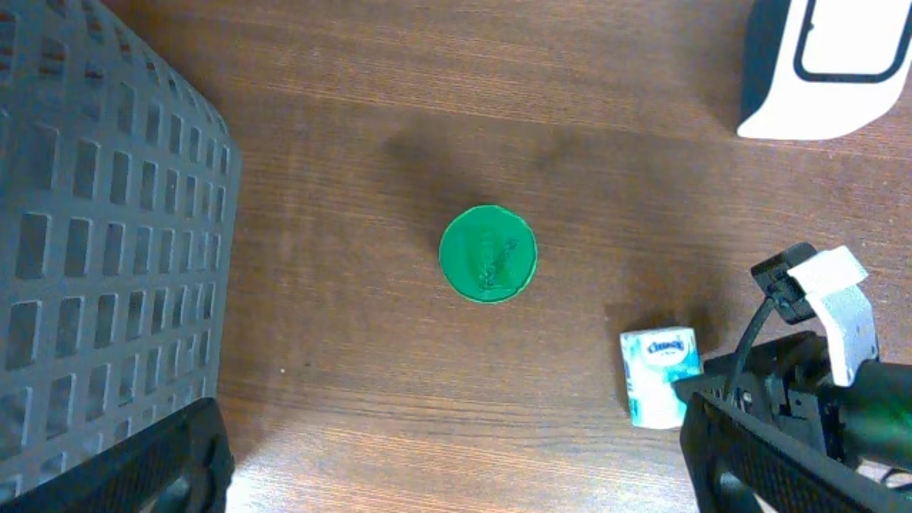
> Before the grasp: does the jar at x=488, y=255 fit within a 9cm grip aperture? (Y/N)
Y.
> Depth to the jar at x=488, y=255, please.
31.0cm.
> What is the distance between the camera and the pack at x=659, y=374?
35.6cm.
